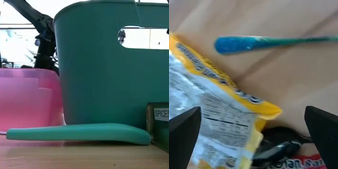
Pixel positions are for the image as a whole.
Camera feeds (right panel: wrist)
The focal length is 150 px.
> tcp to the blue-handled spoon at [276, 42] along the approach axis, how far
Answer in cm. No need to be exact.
4 cm
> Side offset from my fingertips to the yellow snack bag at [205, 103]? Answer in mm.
left 39 mm
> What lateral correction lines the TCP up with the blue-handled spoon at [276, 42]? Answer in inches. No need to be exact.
right 1 in
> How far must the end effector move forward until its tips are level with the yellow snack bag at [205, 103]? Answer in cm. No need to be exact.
2 cm
